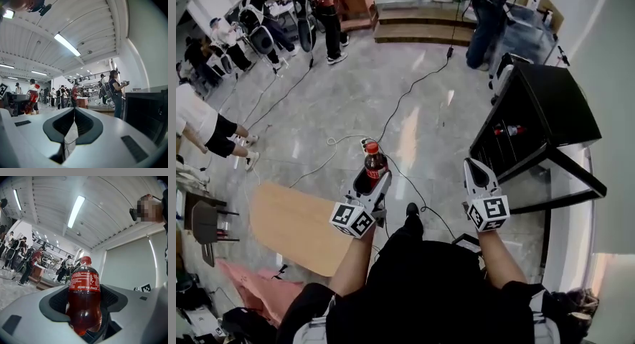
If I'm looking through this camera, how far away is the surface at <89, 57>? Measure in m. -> Approximately 2.50 m
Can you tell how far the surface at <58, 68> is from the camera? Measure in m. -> Approximately 3.07 m
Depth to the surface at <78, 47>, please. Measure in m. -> Approximately 1.73 m
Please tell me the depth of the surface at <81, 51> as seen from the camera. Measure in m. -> Approximately 1.97 m
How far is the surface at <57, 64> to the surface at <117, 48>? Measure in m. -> Approximately 3.16 m
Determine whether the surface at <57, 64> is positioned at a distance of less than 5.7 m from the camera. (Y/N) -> Y
